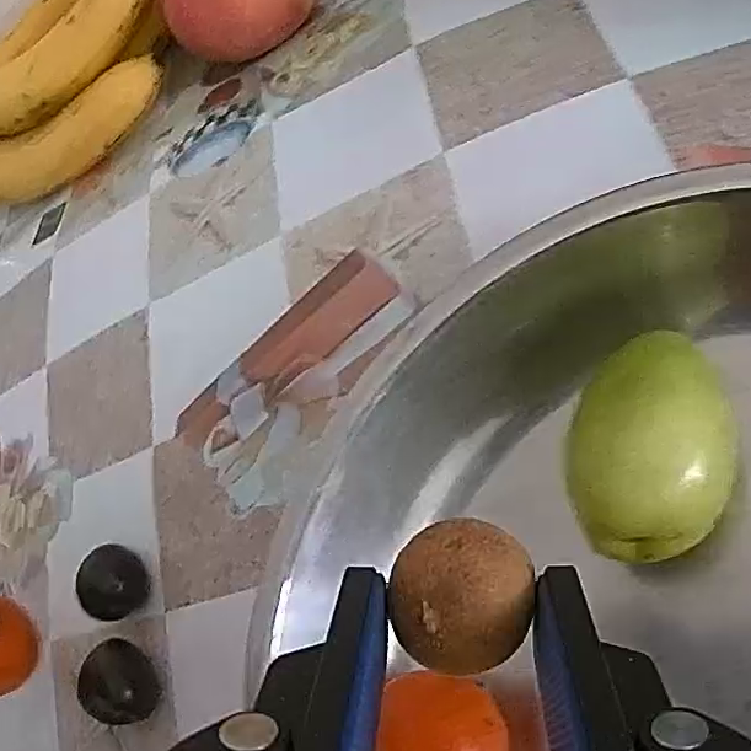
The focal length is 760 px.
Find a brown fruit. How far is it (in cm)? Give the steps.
Pixel: (462, 594)
Edge pixels: (455, 675), (466, 518)
Apparent span = sqrt((466 - 455)**2 + (675 - 518)**2) = 157 px
Actual span ~ 2.5 cm
Depth = focal length * actual span / apparent span = 760 * 2.5 / 157 = 12.1 cm
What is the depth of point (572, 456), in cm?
16.1
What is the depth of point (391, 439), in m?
0.187
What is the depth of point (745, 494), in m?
0.169
